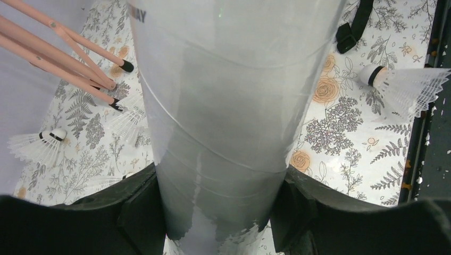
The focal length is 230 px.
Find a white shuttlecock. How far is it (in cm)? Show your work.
Location: (408, 87)
Endpoints: (402, 117), (405, 69)
Apparent span = √((405 - 402)² + (117 - 69)²) = 48 px
Actual span ≈ 6.2 cm
Distance = focal length · actual span / apparent span = 230 · 6.2 / 48 = 29.7 cm
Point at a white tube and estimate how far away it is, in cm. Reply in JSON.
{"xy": [231, 53], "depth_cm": 5.0}
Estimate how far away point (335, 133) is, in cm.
29.9
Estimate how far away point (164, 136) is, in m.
0.07
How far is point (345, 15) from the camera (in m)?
0.33
